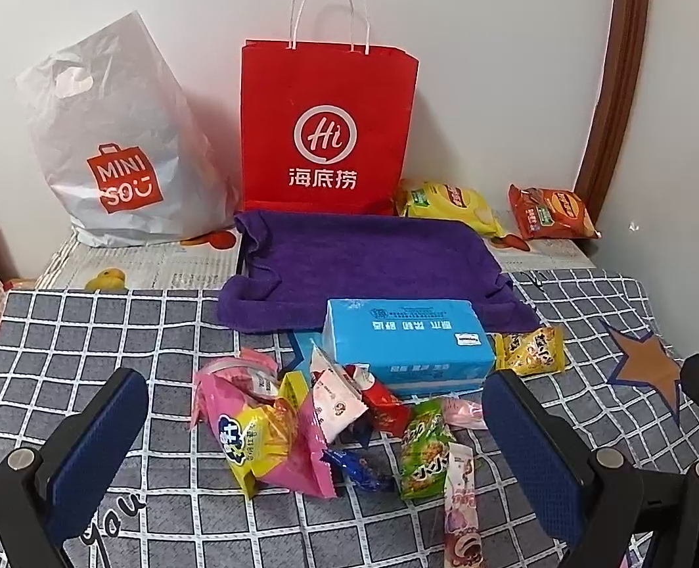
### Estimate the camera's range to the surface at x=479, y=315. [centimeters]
44.7 cm

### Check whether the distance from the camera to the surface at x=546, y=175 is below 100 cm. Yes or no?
yes

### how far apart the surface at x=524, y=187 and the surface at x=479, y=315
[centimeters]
41.7 cm

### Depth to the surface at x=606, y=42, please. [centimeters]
57.1 cm

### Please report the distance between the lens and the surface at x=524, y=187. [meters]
0.735 m

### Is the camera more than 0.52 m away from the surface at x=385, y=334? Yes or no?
no

